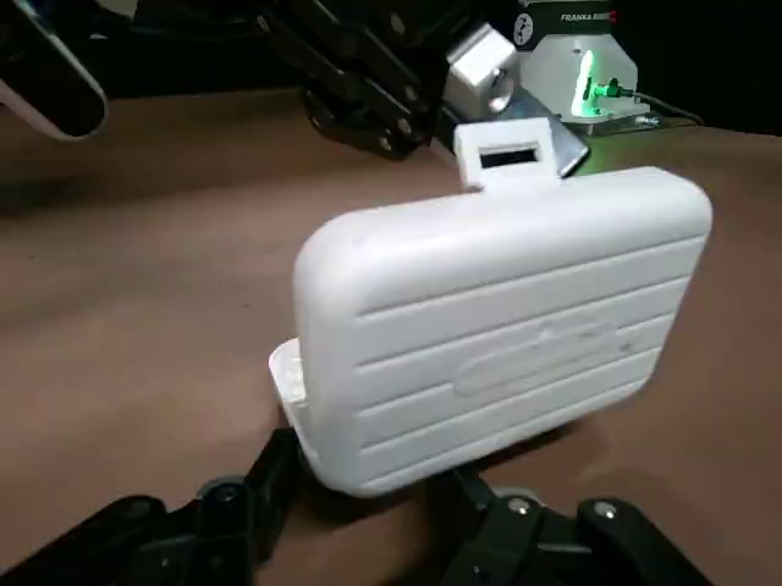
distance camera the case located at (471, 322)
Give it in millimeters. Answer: ~93 millimeters
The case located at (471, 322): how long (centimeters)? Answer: ~14 centimeters
